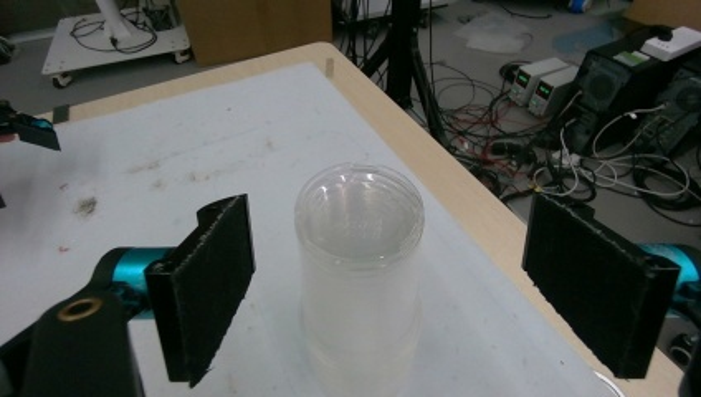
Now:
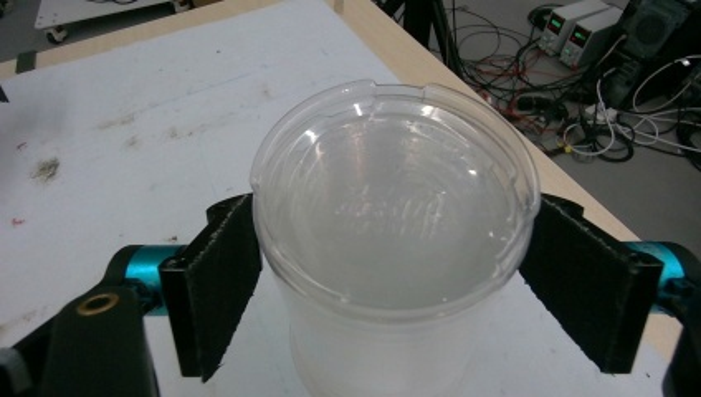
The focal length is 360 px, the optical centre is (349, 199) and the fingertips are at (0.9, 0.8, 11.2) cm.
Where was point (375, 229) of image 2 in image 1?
[352, 234]
